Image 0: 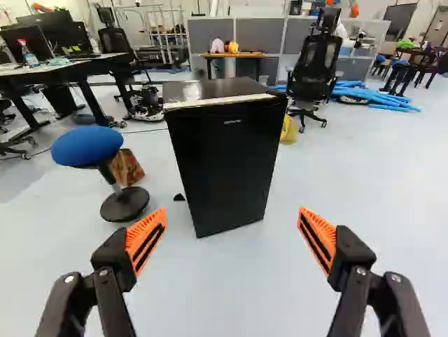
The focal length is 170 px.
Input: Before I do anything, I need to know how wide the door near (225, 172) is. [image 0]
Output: ~43.9 centimeters
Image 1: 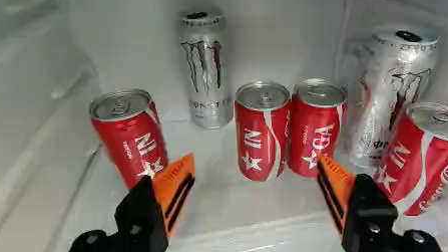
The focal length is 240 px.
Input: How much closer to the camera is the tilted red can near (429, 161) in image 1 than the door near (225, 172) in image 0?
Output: 55.1 centimeters
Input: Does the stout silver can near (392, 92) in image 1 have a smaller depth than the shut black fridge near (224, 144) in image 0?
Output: Yes
